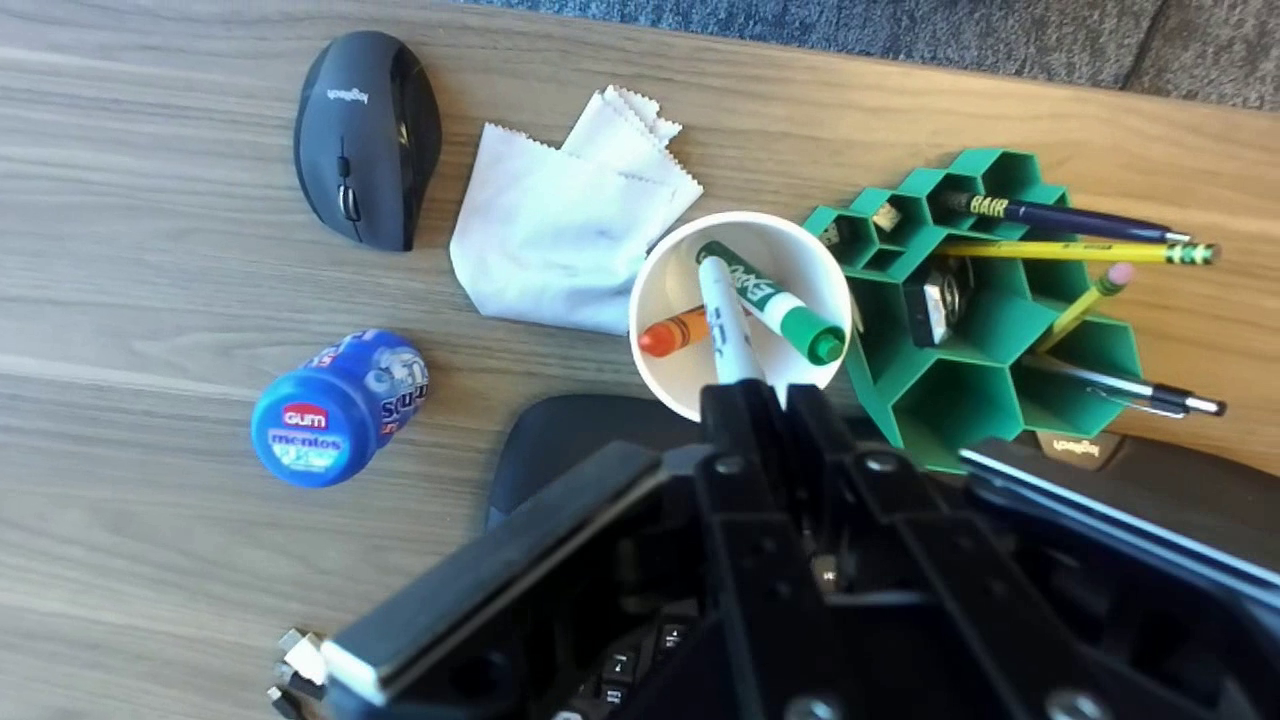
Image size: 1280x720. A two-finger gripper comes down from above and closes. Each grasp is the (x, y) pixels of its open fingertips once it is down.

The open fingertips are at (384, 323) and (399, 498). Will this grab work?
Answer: No

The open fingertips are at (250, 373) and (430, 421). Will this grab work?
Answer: Yes

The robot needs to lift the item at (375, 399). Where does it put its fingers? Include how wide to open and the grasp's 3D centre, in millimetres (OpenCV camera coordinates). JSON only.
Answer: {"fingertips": [[284, 348], [389, 473]], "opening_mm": 78, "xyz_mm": [-145, 25, 355]}

